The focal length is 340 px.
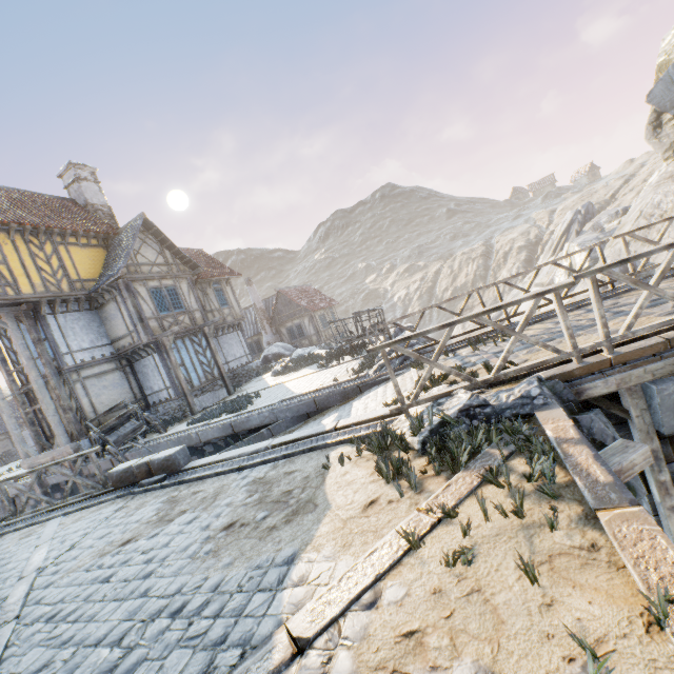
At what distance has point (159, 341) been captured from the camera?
52.6ft

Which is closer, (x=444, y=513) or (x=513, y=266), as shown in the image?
(x=444, y=513)

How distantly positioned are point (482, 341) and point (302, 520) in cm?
586

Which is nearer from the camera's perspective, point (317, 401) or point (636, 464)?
point (636, 464)

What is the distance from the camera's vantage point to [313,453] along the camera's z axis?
5.71m

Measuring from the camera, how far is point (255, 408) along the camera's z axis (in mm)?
11117

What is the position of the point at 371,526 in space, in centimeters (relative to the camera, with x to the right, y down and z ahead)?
(34, 185, 330)

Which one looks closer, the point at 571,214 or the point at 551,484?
the point at 551,484

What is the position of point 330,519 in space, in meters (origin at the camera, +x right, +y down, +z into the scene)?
(-0.07, 1.99, 3.67)

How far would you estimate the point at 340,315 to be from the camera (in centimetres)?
6919

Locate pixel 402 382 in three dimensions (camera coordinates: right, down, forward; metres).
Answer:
(1.55, 1.08, 7.93)

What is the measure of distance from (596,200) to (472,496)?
6366 centimetres

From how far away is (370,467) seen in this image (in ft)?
14.7

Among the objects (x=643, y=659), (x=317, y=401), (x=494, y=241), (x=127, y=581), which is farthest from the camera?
(x=494, y=241)

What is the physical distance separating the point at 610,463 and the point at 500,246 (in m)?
61.4

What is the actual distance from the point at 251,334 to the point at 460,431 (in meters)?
30.6

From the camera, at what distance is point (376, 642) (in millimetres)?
2164

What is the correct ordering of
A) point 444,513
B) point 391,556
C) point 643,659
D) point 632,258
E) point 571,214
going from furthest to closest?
point 571,214
point 632,258
point 444,513
point 391,556
point 643,659

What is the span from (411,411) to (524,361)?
2262 mm

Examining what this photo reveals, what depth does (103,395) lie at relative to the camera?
49.6ft

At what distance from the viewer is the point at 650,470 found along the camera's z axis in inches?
186

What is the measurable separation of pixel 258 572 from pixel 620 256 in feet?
104

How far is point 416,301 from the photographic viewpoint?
58.8 metres
